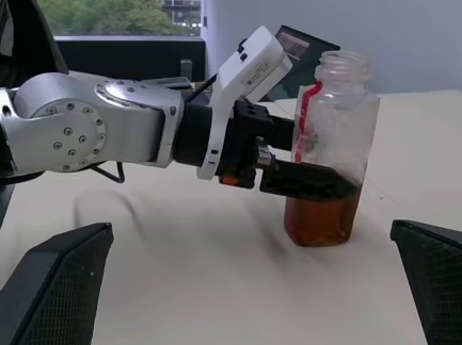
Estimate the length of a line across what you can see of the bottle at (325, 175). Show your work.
Actual span ~ 16.3 cm
Edge pixels: (314, 246), (346, 52)
Apparent span = sqrt((346 - 314)**2 + (246 - 52)**2) = 197 px
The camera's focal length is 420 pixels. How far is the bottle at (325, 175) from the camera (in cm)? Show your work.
Depth = focal length * actual span / apparent span = 420 * 16.3 / 197 = 34.8 cm
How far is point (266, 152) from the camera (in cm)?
32.0
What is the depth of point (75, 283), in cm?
7.8
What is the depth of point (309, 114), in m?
0.324
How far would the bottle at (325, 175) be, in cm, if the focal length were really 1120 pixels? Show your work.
Depth = focal length * actual span / apparent span = 1120 * 16.3 / 197 = 92.7 cm
